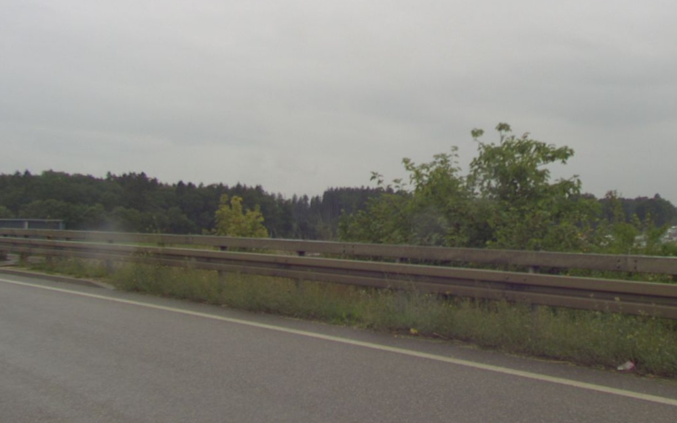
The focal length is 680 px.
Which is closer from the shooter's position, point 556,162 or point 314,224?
point 556,162

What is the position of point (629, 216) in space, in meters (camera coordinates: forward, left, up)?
(9.50, -4.26, -0.07)

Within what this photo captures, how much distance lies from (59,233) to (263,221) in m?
5.34

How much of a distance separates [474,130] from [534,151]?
4.02 ft

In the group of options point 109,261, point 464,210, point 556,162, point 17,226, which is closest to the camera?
point 464,210

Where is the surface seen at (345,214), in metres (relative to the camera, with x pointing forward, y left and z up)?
(14.13, -0.20, -0.06)

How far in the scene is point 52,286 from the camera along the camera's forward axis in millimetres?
13589

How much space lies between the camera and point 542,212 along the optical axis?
1069 cm

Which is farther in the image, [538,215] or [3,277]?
[3,277]

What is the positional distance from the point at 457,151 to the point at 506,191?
120 centimetres

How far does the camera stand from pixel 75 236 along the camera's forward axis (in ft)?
50.6

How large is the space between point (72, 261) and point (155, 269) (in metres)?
3.15

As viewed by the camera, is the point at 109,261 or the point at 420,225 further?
the point at 109,261

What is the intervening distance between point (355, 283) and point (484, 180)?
207 inches

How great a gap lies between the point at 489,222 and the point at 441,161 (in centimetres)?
149

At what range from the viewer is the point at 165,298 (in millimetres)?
11196

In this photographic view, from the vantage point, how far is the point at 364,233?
43.1 ft

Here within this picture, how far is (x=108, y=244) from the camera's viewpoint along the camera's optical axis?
14405 millimetres

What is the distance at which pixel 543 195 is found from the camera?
38.7ft

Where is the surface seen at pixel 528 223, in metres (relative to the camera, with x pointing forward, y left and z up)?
(10.26, -2.97, -0.18)

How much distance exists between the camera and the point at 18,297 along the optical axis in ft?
39.5

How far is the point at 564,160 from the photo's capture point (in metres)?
12.3

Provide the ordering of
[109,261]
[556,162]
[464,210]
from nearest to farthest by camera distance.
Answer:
[464,210] < [556,162] < [109,261]
